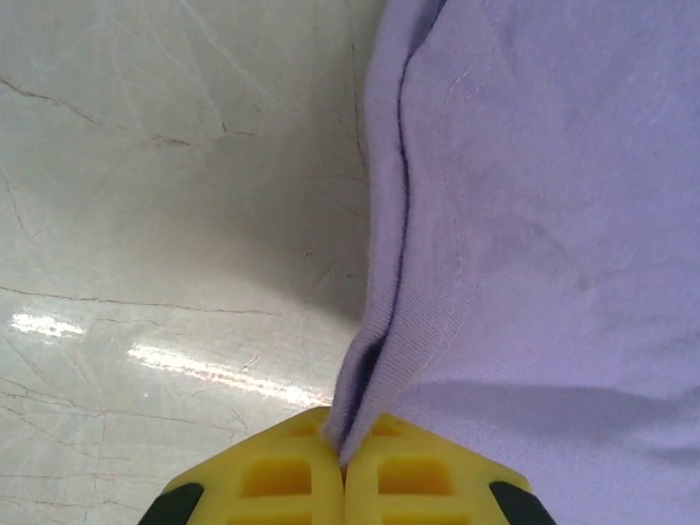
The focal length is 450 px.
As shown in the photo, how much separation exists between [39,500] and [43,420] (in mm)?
28

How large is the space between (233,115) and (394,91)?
0.048 metres

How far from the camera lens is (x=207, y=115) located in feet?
0.408

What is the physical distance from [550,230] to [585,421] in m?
0.090

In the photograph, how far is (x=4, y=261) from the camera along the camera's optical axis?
0.119 meters

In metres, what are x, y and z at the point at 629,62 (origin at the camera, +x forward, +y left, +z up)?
(0.156, -0.096, 0.069)

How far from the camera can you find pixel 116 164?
0.396 ft

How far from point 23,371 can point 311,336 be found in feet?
0.279

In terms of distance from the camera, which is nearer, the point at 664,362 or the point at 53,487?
the point at 53,487

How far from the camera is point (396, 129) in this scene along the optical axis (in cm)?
13.6

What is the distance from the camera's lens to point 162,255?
0.130m

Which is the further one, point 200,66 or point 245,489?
point 200,66

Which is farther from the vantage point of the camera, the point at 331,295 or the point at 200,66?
the point at 331,295

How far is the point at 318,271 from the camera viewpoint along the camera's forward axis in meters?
0.146

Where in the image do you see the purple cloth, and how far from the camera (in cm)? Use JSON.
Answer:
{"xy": [555, 215], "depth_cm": 16.2}

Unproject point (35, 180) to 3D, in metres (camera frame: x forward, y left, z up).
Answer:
(0.116, 0.083, 0.022)

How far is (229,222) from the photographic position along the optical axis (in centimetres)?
13.4

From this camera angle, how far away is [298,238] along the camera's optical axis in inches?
5.56
